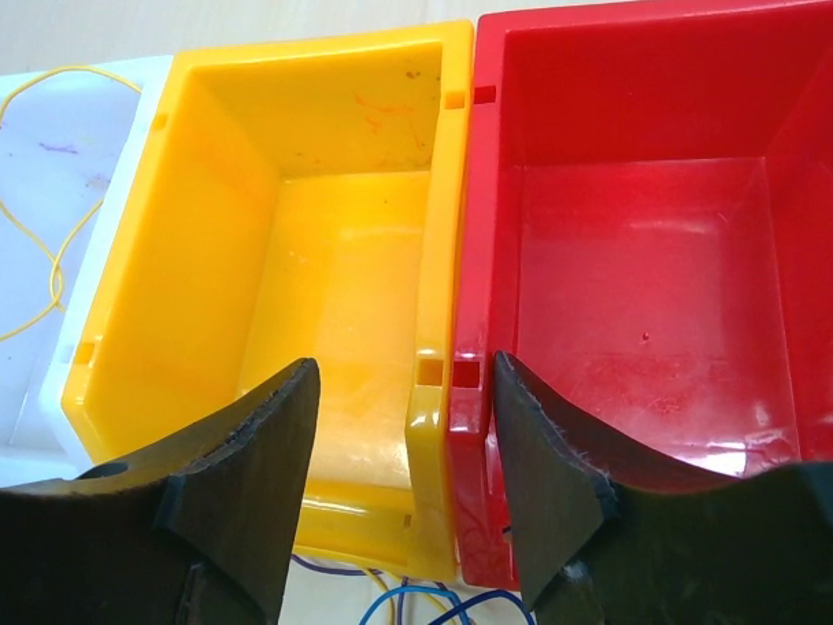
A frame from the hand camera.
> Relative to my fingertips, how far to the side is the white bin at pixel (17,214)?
left 8.3 inches
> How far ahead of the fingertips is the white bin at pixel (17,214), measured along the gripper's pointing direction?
~5.4 inches
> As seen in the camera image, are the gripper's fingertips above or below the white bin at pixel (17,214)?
below
